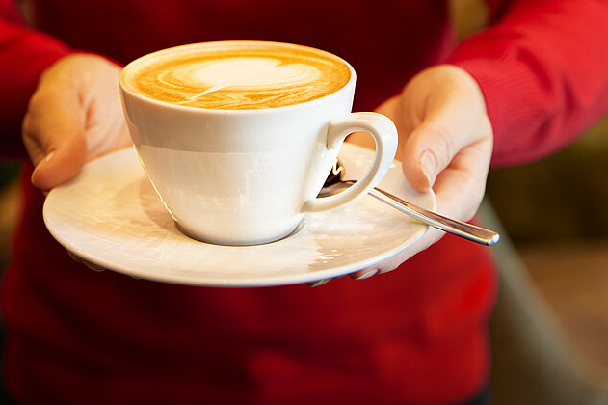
distance from the white coffee cup at pixel (246, 134) to the white saucer at pixel (172, 256): 5.5 cm.
greater camera distance (pixel (357, 367), the white saucer): Pixel (357, 367).
the coffee crema distance to camera: 52.3 cm.
depth of the cup rim: 48.2 cm.
the white coffee cup depth: 47.8 cm.
the metal teaspoon depth (from camera): 49.1 cm.
camera distance difference pixel (294, 11) vs pixel (117, 208): 14.4 cm.
pixel (223, 92) depth (from camera): 50.2 cm.
